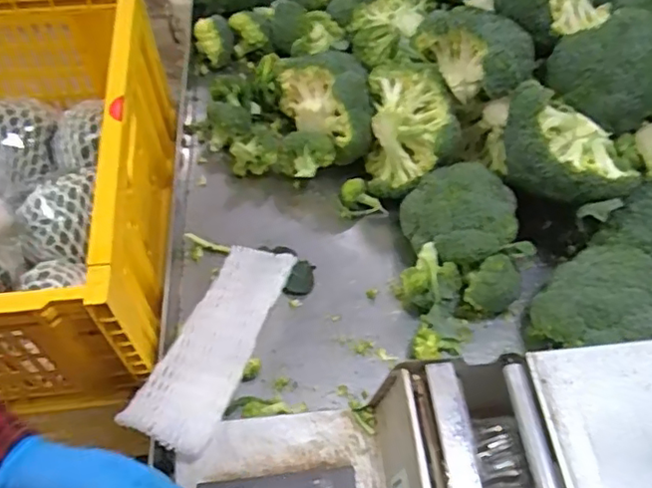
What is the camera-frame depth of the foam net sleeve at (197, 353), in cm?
56.3
